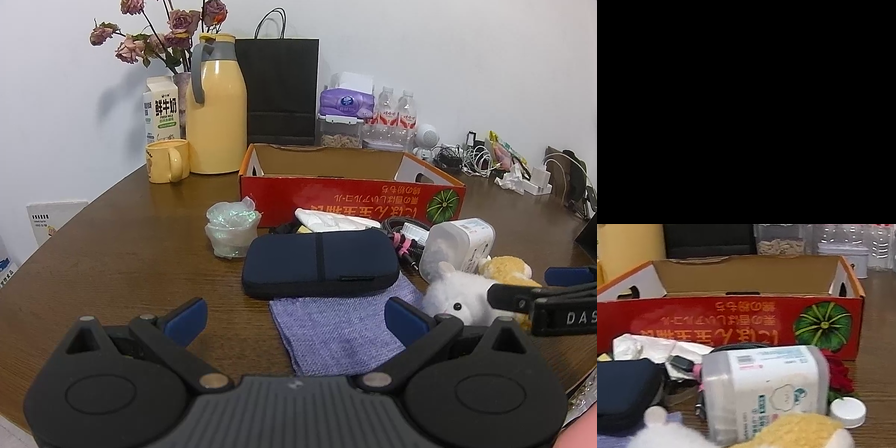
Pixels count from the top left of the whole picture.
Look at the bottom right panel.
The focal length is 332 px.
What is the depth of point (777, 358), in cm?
21.9
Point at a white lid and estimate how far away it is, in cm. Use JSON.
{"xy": [848, 411], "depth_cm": 25.6}
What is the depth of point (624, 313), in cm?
34.5
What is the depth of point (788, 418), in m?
0.19
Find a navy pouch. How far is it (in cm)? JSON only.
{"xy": [598, 389], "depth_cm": 24.4}
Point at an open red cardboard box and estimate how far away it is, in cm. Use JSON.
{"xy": [723, 323], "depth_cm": 33.8}
